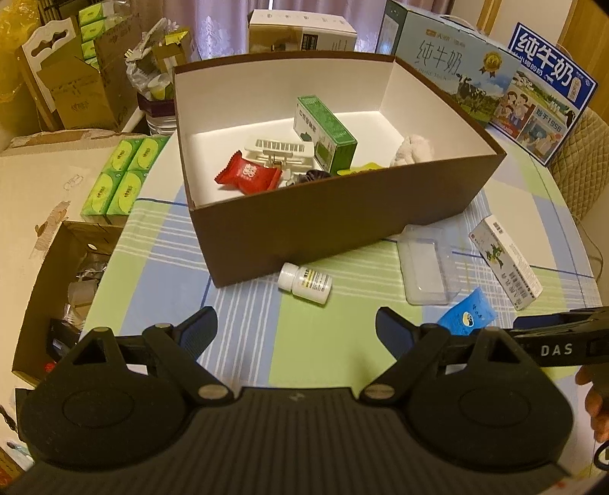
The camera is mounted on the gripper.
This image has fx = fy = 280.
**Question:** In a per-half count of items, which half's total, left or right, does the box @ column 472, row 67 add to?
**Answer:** Right

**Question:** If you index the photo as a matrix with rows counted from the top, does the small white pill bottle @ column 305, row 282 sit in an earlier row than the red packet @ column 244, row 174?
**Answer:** No

